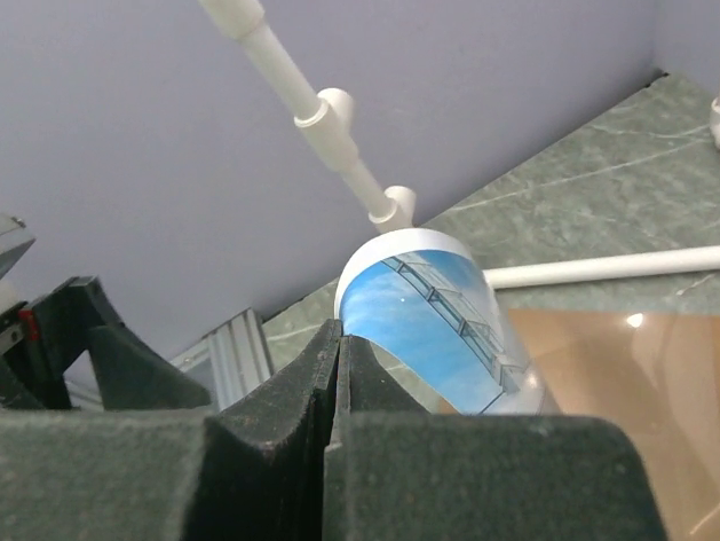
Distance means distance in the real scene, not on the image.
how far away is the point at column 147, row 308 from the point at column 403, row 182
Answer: 408 millimeters
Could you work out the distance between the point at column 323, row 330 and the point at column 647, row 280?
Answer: 545 millimeters
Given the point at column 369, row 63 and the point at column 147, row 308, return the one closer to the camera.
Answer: The point at column 369, row 63
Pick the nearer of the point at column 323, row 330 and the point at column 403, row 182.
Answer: The point at column 323, row 330
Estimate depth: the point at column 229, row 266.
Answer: 705 millimeters
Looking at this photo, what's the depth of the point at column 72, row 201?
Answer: 555 millimeters
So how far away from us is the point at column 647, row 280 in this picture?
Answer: 560 millimeters
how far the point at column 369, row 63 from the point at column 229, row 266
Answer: 333 millimeters
